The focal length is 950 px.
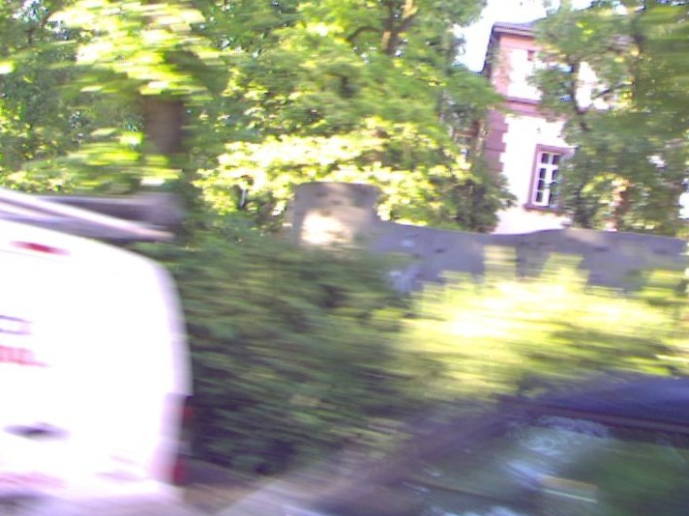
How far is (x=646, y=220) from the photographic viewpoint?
2417 centimetres

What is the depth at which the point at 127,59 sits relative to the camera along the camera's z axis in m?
8.68

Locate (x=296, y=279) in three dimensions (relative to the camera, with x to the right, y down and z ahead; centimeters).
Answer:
(-37, 18, 770)

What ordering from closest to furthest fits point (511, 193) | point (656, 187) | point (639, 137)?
point (639, 137) < point (656, 187) < point (511, 193)

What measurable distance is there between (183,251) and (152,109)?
1689mm

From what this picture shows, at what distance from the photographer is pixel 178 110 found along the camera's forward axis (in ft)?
28.0

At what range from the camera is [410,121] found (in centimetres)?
2183

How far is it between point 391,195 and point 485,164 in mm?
8968

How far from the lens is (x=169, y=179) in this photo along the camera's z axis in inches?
332

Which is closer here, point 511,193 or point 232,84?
point 232,84

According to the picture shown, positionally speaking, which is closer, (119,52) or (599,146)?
(119,52)

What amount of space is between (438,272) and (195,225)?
30.9 feet

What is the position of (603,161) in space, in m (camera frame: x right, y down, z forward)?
(5.99, -2.12, 21.80)

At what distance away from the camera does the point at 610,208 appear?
1006 inches

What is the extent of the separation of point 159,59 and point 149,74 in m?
0.54

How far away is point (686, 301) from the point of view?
6876 mm

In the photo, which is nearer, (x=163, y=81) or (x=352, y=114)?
(x=163, y=81)

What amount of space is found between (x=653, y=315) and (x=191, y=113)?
427cm

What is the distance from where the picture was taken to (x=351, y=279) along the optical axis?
312 inches

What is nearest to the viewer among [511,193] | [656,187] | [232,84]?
[232,84]

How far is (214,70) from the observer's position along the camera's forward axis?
8.51 metres

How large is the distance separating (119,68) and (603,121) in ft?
13.7

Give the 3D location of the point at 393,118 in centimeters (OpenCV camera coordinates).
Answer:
(117, -304, 2196)
